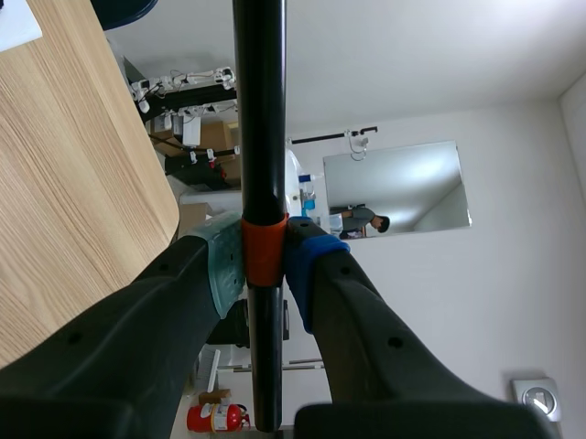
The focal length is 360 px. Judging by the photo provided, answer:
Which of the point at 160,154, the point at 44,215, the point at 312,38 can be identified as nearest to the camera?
the point at 44,215

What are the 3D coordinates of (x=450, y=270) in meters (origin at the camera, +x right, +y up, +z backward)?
(1.061, -0.369, -2.488)

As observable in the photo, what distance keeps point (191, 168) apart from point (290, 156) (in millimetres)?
654

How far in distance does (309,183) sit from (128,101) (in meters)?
2.204

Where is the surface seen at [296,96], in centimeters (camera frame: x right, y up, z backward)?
(-1.7, 78.1, -231.0)

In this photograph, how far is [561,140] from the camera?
8.066 ft

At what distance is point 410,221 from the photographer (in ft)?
8.513

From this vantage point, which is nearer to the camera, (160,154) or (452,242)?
(160,154)

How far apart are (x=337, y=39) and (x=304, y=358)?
2.012 meters

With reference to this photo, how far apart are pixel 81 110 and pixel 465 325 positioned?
8.481ft

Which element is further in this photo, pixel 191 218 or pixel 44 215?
pixel 191 218

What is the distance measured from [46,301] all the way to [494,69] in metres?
2.470

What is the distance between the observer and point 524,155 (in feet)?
8.165

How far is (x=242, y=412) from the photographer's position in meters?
2.421

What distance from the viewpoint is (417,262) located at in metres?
2.538

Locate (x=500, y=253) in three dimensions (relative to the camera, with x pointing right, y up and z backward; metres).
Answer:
(1.384, -0.250, -2.440)

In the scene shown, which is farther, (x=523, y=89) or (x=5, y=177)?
(x=523, y=89)

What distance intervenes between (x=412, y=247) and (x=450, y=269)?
29.8cm

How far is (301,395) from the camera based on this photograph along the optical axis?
2425 millimetres

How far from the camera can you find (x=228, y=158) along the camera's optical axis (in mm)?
2501

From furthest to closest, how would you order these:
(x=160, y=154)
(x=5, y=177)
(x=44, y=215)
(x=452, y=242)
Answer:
(x=452, y=242), (x=160, y=154), (x=44, y=215), (x=5, y=177)

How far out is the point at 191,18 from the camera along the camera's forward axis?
161.6 centimetres

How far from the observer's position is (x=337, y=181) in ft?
8.934
